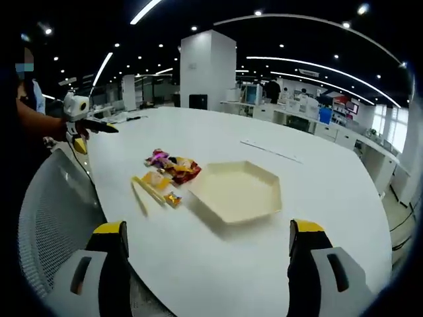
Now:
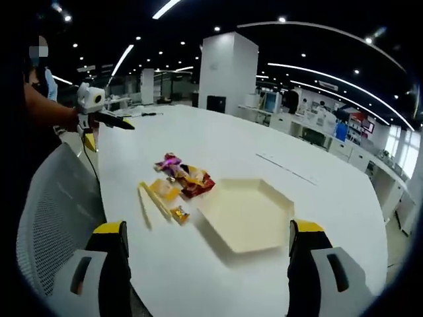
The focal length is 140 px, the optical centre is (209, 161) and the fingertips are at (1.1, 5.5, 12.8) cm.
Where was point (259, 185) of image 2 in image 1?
[244, 166]
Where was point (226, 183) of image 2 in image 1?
[213, 167]
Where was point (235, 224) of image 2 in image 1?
[225, 201]
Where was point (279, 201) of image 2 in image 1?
[264, 177]
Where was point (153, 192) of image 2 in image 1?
[145, 183]
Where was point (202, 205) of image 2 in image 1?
[193, 188]
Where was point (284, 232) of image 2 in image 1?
[272, 203]
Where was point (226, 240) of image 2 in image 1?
[217, 212]
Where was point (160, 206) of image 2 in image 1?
[153, 194]
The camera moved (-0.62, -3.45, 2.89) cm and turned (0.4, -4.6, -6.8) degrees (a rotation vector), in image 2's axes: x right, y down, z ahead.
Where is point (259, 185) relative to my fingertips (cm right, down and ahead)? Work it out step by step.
Same point in image 1: (244, 166)
Lens distortion: too large to triangulate
Estimated depth ~ 35.4 cm
Right of the camera ~ 13.5 cm
Down from the camera ~ 6.7 cm
Offset = (right, down, depth) - fingertips = (13.5, 6.7, 35.4) - (1.1, 5.5, 12.8) = (12.4, 1.2, 22.6) cm
Between the fingers? no
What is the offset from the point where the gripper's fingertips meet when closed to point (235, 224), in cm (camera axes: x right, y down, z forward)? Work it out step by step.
Same point in image 1: (225, 201)
Lens distortion: too large to triangulate
Estimated depth ~ 25.8 cm
Right of the camera ~ 5.3 cm
Down from the camera ~ 12.9 cm
Offset = (right, down, depth) - fingertips = (5.3, 12.9, 25.8) - (1.1, 5.5, 12.8) = (4.2, 7.4, 13.0) cm
Between the fingers? no
